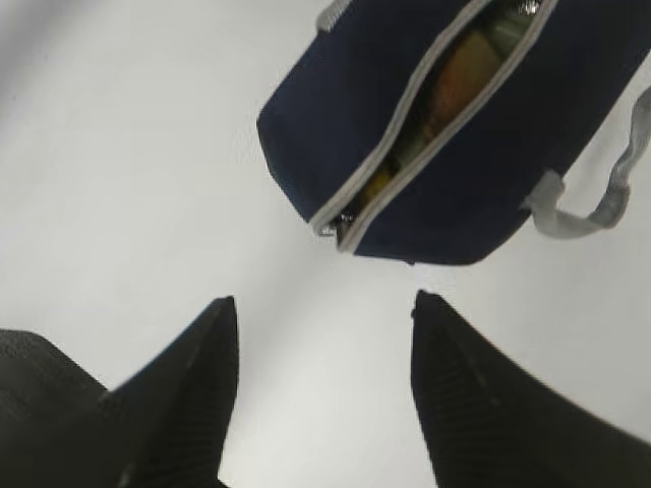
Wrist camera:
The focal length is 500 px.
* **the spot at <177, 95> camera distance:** 0.463 meters.
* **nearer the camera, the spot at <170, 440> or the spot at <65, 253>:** The spot at <170, 440>.
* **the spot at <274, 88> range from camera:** 0.451 meters.
